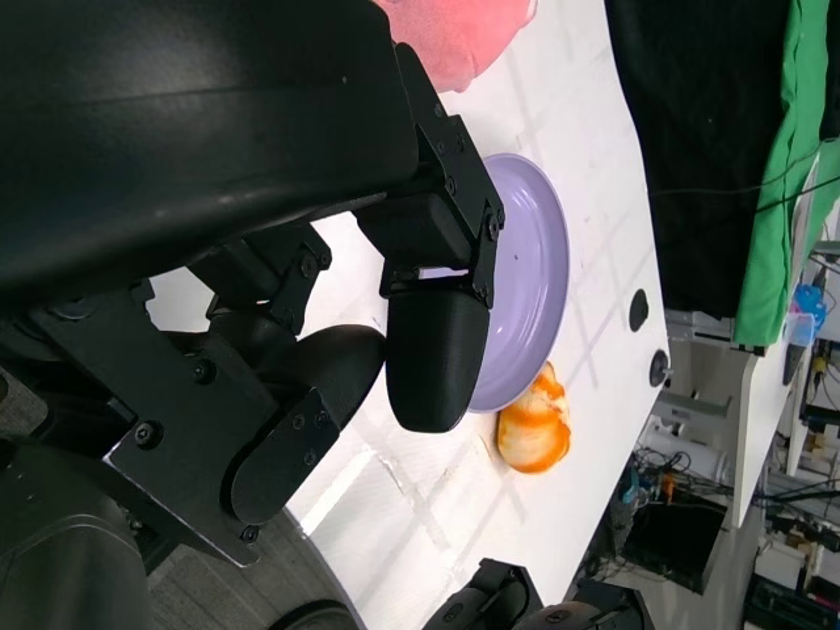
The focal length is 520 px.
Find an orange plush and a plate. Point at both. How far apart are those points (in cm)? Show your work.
Orange plush: at (536, 425), depth ≈ 44.6 cm
Plate: at (530, 282), depth ≈ 46.6 cm
Offset across the image ≈ 12.4 cm
Depth offset = 46.6 - 44.6 = 2.0 cm
Distance = √(offset across the image² + depth offset²) = √(12.4² + 2.0²) = 12.6 cm
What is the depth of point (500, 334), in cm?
44.5
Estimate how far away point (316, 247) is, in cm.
13.3
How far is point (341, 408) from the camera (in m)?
0.114
